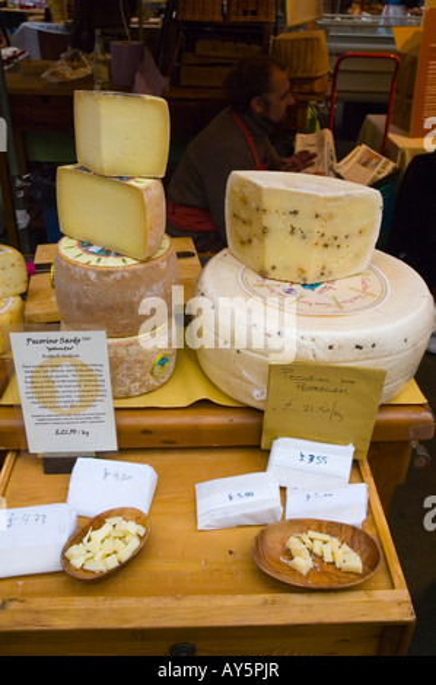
Query: Tell me how far into the scene the white paper packet at pixel (110, 486) sits, measured from the camera. Measure in centimeters. A rough figure will do. Digits only.
Result: 118
Query: Distance between the white price card at pixel (64, 391) and the handwritten price tag at pixel (322, 404) please
Measure in centimeters. A rough figure will do. Digits only.
Result: 36
Query: The white price card closer than 60 cm to the lens? Write 1 for yes and 0 for no.
Result: 0
Query: Give me the depth of the handwritten price tag. Measure in centimeters. A rough figure will do. Digits only.
Result: 119
Query: How far does the camera sit from the wooden bowl at pixel (321, 570), in centimeters? A rough figure will do. Digits only.
Result: 108
Query: camera to the spot at (89, 182) distance pls
Measure in centimeters. A rough figure will do. Digits only.
Result: 124
Query: I'd like to know which is nearer the camera: the spot at (47, 585) or the spot at (193, 378).
Result: spot at (47, 585)
